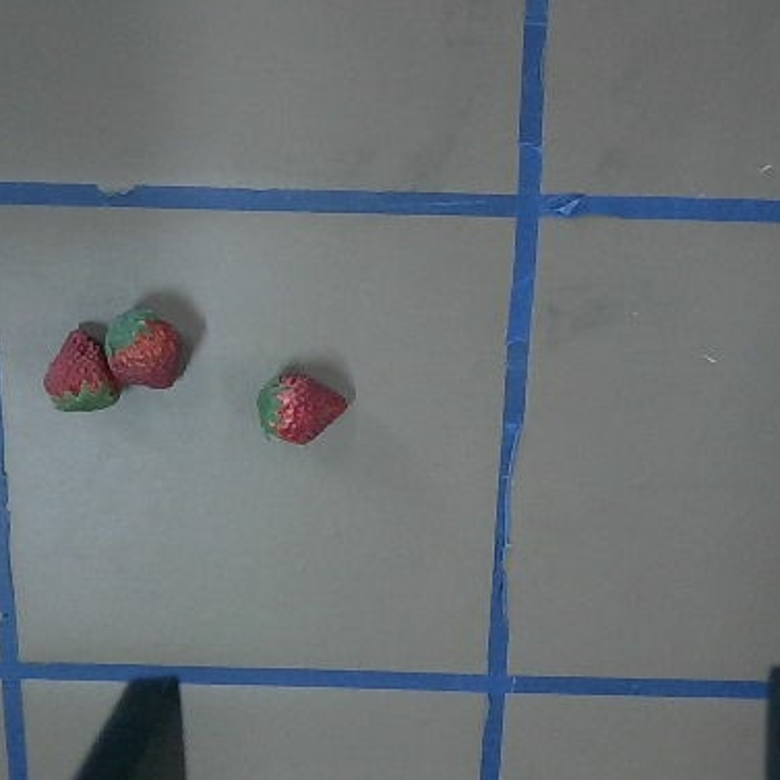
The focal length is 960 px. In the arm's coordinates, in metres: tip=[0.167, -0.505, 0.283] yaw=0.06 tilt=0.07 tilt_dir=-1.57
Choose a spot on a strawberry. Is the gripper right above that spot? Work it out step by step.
Strawberry: pixel (77, 381)
Spot straight below the gripper: (431, 367)
Error right in the picture ≈ -0.152 m
Error up in the picture ≈ 0.002 m
Picture right, in the arm's axes = (cos(yaw), sin(yaw)) = (cos(0.06), sin(0.06)) = (0.998, 0.060)
Picture up, in the arm's axes = (-sin(yaw), cos(yaw)) = (-0.060, 0.998)
Move = error right * picture right + error up * picture up = -0.152 * (0.998, 0.060) + 0.002 * (-0.060, 0.998) = (-0.152, -0.007) m
Target = tip + move = (0.167, -0.505) + (-0.152, -0.007) = (0.015, -0.512) m
Distance to move = sqrt((-0.152)^2 + (-0.007)^2) = 0.152 m
Lined up (within 0.02 m)? 0.152 >= 0.02, so no
